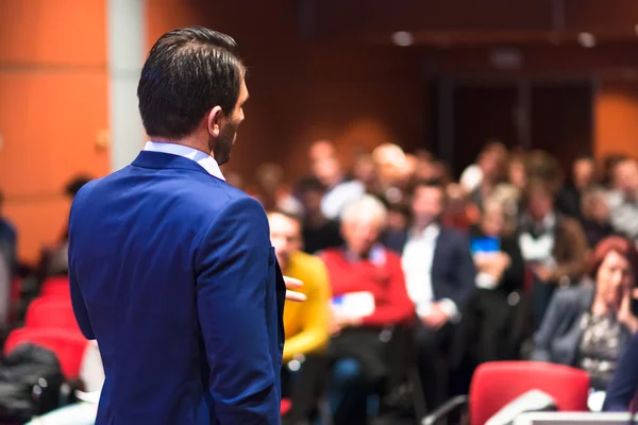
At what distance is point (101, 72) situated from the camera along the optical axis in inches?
356

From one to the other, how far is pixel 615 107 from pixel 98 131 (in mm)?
10018

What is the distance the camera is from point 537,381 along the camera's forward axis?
441 centimetres

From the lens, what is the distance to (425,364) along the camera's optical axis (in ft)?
23.5

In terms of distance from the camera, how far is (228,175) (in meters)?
9.83

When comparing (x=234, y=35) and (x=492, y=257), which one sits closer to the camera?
(x=492, y=257)

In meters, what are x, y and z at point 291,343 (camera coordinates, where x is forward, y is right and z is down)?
(5.51, -0.14, 0.66)

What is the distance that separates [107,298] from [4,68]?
6.82m

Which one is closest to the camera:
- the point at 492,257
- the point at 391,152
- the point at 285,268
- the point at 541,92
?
the point at 285,268

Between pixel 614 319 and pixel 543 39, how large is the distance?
34.2 feet

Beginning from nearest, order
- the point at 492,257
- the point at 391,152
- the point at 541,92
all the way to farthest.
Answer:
the point at 492,257, the point at 391,152, the point at 541,92

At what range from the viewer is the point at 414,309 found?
663cm

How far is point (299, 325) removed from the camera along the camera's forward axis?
5.65 metres

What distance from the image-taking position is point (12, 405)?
4.14m

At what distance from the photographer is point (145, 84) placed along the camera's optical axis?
1792mm

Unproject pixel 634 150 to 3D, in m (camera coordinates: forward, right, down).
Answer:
(16.89, 4.84, -0.96)

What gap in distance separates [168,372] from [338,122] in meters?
12.7

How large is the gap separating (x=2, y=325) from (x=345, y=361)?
6.14 ft

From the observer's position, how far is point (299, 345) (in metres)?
5.47

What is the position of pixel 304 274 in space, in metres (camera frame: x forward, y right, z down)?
(5.65, -0.07, 0.32)

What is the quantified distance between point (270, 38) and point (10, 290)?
6243 mm

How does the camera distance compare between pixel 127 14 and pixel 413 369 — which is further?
pixel 127 14
